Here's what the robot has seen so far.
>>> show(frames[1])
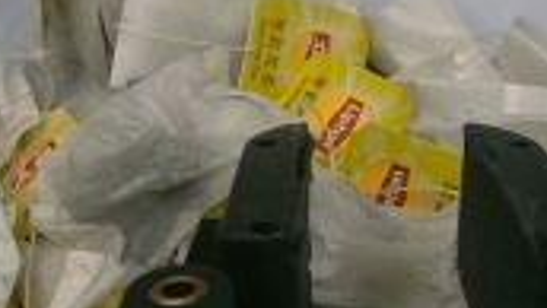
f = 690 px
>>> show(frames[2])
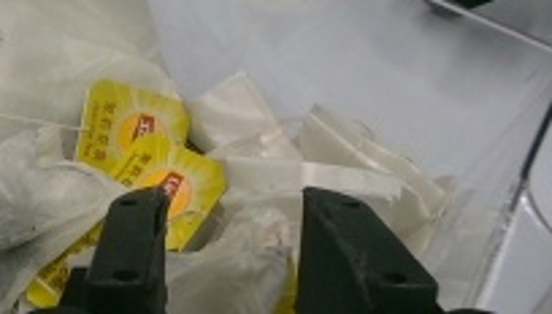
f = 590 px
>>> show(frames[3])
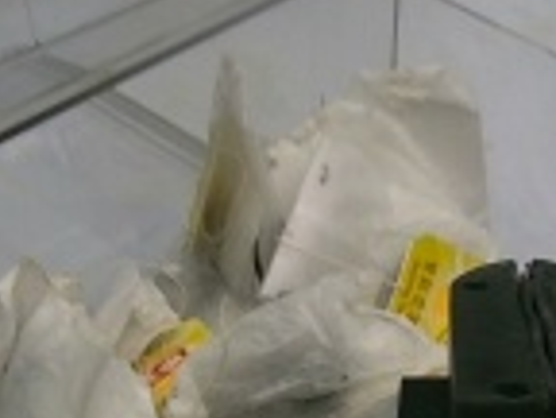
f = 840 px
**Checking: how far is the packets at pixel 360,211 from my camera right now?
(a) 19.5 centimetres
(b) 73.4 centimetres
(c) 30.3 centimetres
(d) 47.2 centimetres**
a

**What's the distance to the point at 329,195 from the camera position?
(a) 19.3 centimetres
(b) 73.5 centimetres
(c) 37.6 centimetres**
a

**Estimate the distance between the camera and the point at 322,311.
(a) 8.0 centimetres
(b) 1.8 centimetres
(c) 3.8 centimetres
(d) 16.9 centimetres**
d

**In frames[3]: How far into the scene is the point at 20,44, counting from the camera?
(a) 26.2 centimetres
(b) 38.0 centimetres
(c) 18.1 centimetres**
b

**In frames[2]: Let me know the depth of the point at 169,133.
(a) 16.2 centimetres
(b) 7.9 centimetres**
a

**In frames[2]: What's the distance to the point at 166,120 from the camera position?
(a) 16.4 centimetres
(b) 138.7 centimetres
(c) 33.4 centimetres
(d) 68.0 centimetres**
a

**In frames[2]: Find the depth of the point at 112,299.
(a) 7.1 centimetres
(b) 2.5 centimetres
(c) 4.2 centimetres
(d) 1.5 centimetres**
a

